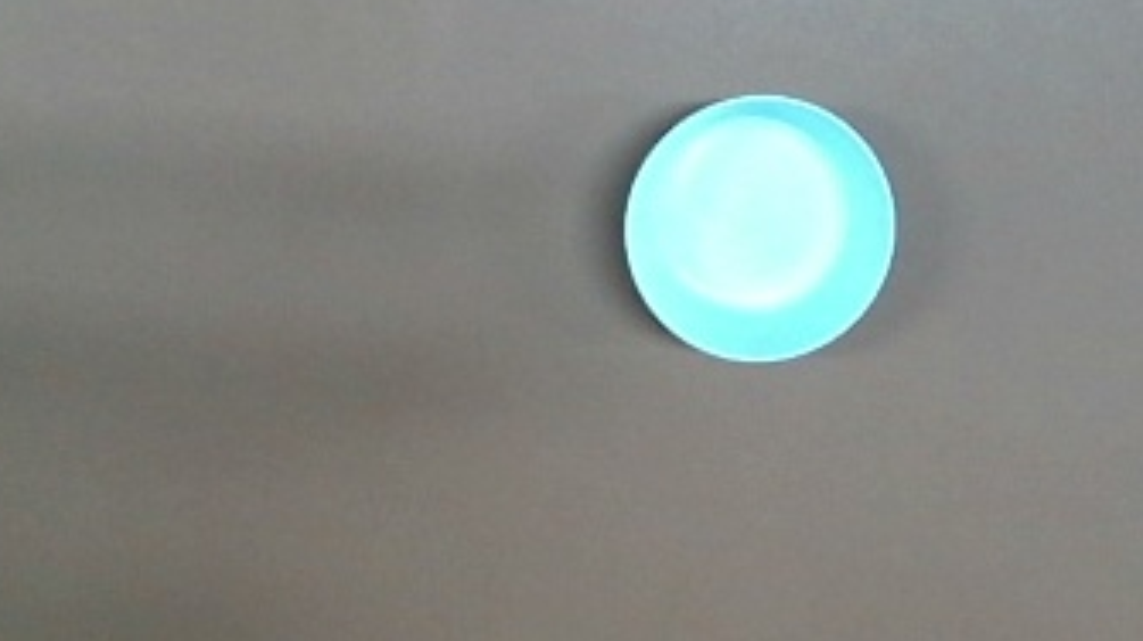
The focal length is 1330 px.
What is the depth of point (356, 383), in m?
0.640
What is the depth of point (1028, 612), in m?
0.661
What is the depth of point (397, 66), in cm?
61.3
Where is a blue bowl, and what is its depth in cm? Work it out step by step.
Location: (759, 206)
Edges: (626, 228), (895, 228)
Size in pixels = 895 - 626 = 269 px
Actual size ≈ 12.3 cm
Depth = focal length * actual size / size in pixels = 1330 * 12.3 / 269 = 60.8 cm
